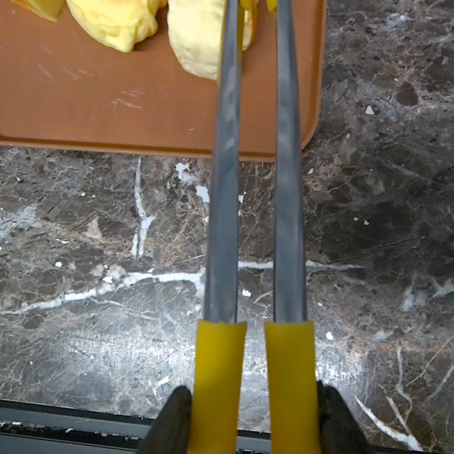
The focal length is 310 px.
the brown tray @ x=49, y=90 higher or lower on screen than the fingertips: higher
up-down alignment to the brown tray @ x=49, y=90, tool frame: up: 2.6 inches
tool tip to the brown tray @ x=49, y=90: 10.1 inches
